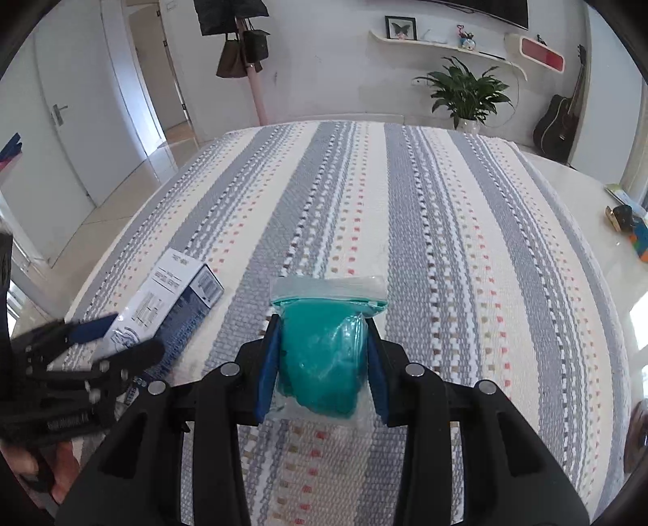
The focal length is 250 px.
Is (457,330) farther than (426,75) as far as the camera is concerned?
No

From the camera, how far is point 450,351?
149 mm

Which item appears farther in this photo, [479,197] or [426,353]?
[479,197]

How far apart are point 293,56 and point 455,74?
965 millimetres

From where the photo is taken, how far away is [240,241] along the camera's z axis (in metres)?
0.245

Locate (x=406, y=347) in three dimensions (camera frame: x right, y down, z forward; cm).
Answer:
(5.7, 5.8, 15.8)

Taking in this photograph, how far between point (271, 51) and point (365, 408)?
1778mm

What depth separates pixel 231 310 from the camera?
0.635 feet

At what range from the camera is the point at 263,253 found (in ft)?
0.760

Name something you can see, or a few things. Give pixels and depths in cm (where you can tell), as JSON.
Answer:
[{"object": "guitar", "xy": [559, 121]}, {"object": "coat stand", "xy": [255, 89], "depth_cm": 116.2}, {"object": "table", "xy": [553, 270]}, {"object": "potted plant", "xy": [466, 93], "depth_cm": 89.2}]

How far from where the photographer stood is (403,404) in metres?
0.066

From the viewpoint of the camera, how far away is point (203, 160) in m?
0.402

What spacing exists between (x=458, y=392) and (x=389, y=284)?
0.422 feet

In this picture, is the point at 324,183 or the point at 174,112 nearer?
the point at 324,183

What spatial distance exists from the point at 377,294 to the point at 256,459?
13.0 centimetres

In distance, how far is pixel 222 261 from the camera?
0.756 ft

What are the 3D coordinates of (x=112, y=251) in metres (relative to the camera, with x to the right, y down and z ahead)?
(-0.311, -0.017, 0.271)

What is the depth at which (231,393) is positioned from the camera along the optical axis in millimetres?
67
